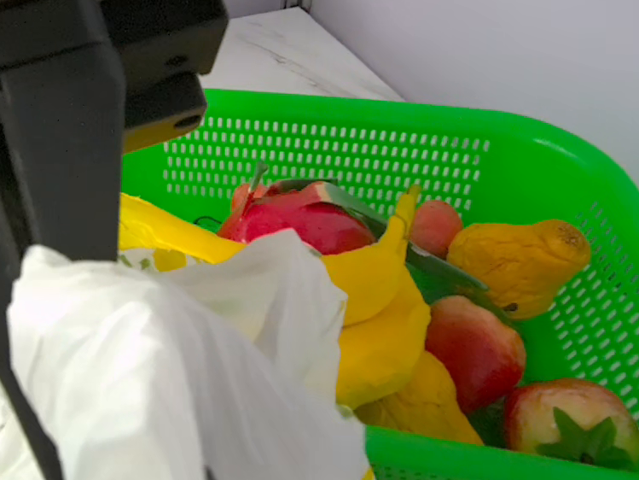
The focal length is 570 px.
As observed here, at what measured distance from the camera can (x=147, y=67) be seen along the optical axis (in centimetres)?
12.0

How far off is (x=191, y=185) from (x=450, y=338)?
0.713ft

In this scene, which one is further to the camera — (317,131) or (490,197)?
(490,197)

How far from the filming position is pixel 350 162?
481 mm

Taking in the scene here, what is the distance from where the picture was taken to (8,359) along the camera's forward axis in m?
0.089

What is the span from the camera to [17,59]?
81mm

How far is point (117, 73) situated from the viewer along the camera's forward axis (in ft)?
0.293

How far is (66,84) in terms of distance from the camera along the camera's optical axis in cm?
8.5

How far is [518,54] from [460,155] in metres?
0.137

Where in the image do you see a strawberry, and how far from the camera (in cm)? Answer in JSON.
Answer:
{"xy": [573, 422], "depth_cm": 35.8}

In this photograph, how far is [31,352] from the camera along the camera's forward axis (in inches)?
3.20

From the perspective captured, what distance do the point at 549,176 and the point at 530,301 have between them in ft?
0.286

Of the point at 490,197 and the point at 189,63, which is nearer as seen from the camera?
the point at 189,63

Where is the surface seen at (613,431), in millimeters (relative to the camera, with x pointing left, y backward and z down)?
(-134, -357, 85)

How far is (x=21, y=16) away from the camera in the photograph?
0.082 meters

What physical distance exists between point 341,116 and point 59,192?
385mm

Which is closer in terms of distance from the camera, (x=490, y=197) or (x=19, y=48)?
(x=19, y=48)

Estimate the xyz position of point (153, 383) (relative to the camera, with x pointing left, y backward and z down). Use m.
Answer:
(0.021, -0.073, 0.017)

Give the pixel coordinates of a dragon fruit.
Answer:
[298, 221]
